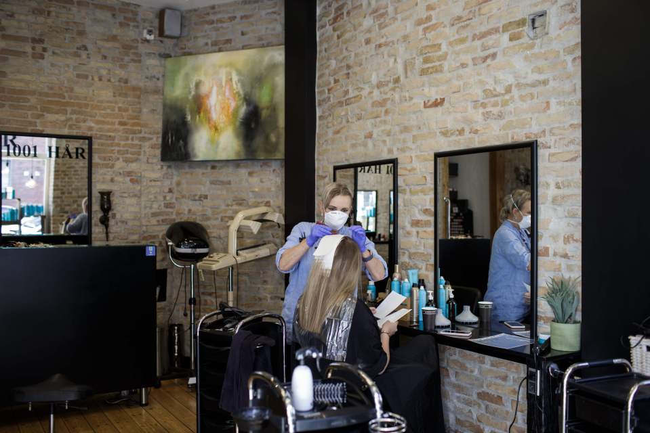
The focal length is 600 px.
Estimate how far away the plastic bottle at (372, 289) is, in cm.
417.2
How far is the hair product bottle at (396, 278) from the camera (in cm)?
393.6
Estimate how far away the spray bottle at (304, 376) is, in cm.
204.3
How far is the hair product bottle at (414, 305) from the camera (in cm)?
374.4
